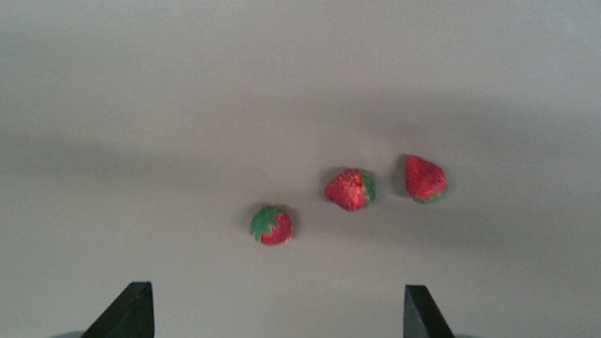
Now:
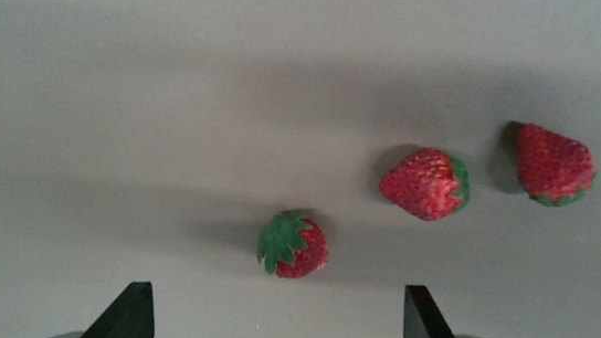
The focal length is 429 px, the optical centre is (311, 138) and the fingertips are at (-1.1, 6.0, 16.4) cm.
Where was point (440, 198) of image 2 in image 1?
[355, 198]
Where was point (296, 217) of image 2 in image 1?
[274, 208]
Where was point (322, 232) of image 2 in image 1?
[289, 218]
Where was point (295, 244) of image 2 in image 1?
[273, 225]
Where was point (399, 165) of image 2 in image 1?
[335, 179]
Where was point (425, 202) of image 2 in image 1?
[347, 200]
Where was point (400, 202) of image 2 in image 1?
[335, 201]
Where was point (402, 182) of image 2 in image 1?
[335, 189]
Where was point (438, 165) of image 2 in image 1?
[355, 178]
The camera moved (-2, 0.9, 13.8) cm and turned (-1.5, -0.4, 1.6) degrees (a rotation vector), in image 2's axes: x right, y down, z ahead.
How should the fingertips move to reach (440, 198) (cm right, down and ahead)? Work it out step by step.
Match in image 1: (355, 198)
Lens distortion: small
With the camera's turn undone = (355, 198) rotated by (1.5, 0.4, -1.6) degrees = (359, 185)
Parallax in x = 359 − 440 = -81 px
Pixels from centre = 359 − 311 = 48 px
Depth = (focal length × move right − pixels from centre × move ahead) ÷ parallax = (429 × (-2) − 48 × 13.8) ÷ (-81) = (-858 − 662.4) ÷ (-81) = -1520.4 ÷ (-81) = 18.8 cm
Right of the camera = (x − centre x) × depth ÷ focal length = (440 − 311) × 18.8 ÷ 429 = 5.7 cm
Down from the camera = (y − centre y) × depth ÷ focal length = (198 − 138) × 18.8 ÷ 429 = 2.6 cm
From the fingertips = (right, down, depth) − fingertips = (5.7, 2.6, 18.8) − (-1.1, 6.0, 16.4) = (6.8, -3.4, 2.4) cm
Between the fingers? no
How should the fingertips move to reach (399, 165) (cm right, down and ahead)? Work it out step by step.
Match in image 1: (335, 179)
Lens distortion: small
With the camera's turn undone = (335, 179) rotated by (1.5, 0.4, -1.6) degrees = (339, 167)
Parallax in x = 339 − 399 = -60 px
Pixels from centre = 339 − 311 = 28 px
Depth = (focal length × move right − pixels from centre × move ahead) ÷ parallax = (429 × (-2) − 28 × 13.8) ÷ (-60) = (-858 − 386.4) ÷ (-60) = -1244.4 ÷ (-60) = 20.7 cm
Right of the camera = (x − centre x) × depth ÷ focal length = (399 − 311) × 20.7 ÷ 429 = 4.2 cm
Down from the camera = (y − centre y) × depth ÷ focal length = (165 − 138) × 20.7 ÷ 429 = 1.3 cm
From the fingertips = (right, down, depth) − fingertips = (4.2, 1.3, 20.7) − (-1.1, 6.0, 16.4) = (5.3, -4.7, 4.3) cm
Between the fingers? no
